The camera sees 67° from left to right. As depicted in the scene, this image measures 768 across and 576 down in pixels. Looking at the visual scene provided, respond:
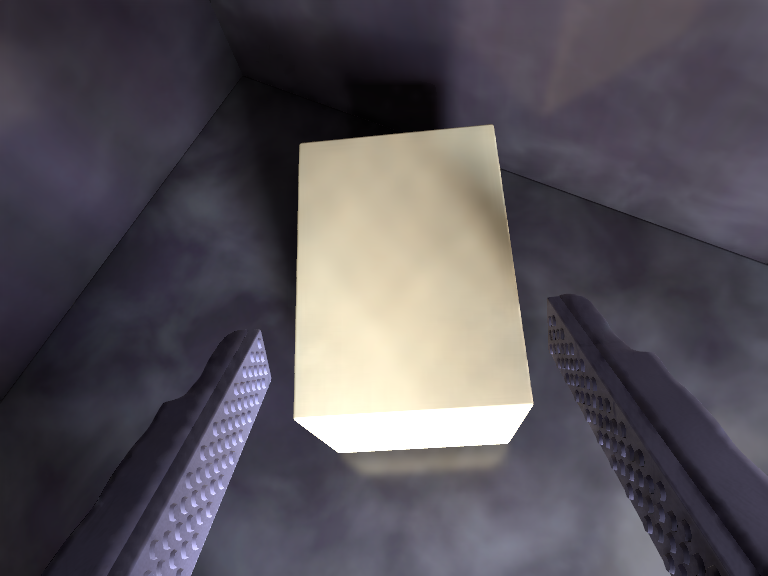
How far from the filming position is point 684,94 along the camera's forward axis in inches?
7.81

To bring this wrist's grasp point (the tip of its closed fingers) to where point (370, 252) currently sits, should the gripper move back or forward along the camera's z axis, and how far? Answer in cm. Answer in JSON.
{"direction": "forward", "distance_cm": 2.2}

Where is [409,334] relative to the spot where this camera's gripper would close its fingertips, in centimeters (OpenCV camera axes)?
(0.2, -0.1, 1.0)

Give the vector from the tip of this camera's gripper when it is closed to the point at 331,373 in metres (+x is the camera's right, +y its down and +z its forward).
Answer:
(-0.022, 0.011, 0.008)

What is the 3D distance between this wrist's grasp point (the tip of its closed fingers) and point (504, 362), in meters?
0.031

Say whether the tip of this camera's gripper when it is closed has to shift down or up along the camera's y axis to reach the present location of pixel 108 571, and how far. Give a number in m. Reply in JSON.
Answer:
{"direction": "down", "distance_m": 0.027}

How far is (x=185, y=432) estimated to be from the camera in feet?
0.388

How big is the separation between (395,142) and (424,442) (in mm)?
112

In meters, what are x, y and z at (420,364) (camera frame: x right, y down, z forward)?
(0.011, 0.023, 0.173)

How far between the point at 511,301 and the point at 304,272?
0.218ft

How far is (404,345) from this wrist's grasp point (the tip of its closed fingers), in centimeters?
0.9

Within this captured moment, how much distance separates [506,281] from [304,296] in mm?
64

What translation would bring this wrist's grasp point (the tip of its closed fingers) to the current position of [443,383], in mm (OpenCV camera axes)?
(11, 13, 3)

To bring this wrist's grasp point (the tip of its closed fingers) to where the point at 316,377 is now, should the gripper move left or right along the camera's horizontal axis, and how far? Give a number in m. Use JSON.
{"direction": "left", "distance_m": 0.026}

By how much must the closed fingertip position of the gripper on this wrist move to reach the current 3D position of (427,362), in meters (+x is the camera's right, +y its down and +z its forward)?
(0.007, 0.008, 0.006)

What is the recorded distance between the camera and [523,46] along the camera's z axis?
21.4 centimetres

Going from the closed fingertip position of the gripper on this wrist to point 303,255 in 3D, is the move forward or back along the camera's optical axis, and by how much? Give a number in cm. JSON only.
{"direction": "forward", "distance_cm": 2.4}

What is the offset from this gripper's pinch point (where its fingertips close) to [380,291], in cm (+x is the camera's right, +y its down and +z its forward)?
(-0.7, -1.4, 1.6)

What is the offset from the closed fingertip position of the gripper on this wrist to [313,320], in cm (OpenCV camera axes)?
(-2.8, -0.5, 1.5)

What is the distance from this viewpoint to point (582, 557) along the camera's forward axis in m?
0.215
